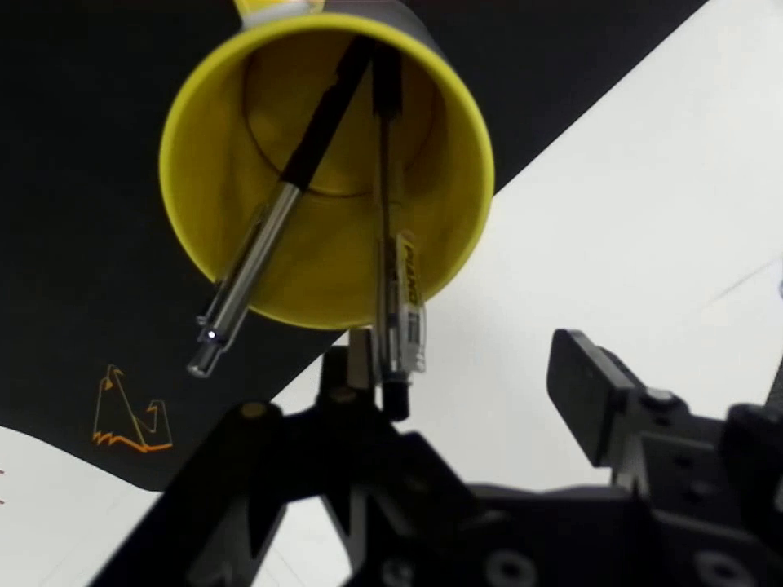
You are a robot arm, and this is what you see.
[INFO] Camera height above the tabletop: 9.5 inches
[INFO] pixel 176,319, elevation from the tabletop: 0.0 inches
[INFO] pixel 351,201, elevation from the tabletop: 0.7 inches
